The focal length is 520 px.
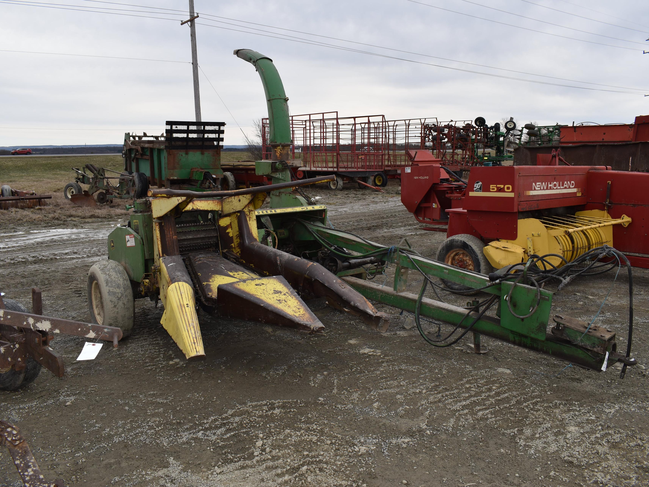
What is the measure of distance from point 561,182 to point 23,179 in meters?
29.2

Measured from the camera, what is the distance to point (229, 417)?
352 centimetres

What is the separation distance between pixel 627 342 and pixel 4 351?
14.5 ft

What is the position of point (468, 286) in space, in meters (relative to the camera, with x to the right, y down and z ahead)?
(1.35, 0.41, 4.85)

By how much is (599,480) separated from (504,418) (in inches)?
28.5

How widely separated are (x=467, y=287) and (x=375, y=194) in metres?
13.3

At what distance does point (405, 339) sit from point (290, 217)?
7.08 feet

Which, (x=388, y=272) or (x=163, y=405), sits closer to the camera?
(x=163, y=405)

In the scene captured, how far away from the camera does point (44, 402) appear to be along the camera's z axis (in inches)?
151

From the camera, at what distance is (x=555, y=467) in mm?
2922

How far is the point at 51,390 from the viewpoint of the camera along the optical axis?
401 cm

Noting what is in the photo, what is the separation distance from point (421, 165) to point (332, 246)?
407 centimetres

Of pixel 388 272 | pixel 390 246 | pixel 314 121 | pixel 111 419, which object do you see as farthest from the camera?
pixel 314 121

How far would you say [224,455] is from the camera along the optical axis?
121 inches

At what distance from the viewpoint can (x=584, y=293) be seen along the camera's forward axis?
6.48 meters

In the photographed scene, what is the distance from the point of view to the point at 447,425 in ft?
11.1

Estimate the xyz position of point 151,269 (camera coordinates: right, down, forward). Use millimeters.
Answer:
(-1683, 255, 5038)

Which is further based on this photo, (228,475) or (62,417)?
(62,417)

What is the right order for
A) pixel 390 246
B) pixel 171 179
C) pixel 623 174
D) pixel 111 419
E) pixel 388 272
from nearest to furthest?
pixel 111 419
pixel 390 246
pixel 623 174
pixel 388 272
pixel 171 179

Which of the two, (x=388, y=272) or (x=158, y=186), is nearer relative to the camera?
(x=388, y=272)

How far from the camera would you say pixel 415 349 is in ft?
15.5

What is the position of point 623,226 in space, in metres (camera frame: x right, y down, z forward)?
(3.90, -0.23, 6.69)

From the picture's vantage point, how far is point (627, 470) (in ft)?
9.49
